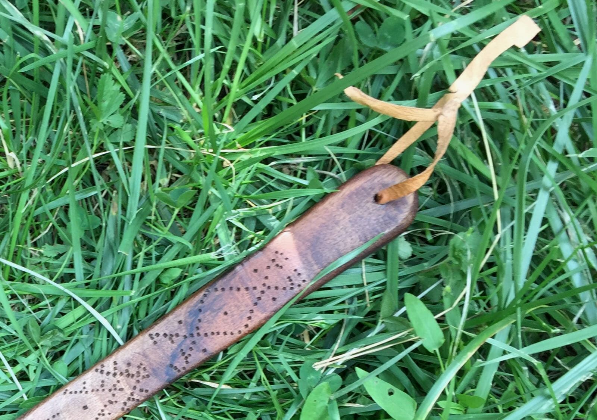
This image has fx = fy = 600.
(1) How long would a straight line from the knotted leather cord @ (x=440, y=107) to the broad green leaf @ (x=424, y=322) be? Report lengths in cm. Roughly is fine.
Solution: 10
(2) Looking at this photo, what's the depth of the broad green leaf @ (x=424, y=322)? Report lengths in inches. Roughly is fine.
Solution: 11
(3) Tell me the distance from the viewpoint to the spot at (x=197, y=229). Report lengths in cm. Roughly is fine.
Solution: 31
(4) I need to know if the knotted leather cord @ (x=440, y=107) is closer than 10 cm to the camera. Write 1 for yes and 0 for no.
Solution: 0
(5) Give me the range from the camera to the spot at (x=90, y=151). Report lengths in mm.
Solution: 308
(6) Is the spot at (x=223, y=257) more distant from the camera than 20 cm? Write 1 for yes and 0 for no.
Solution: 1
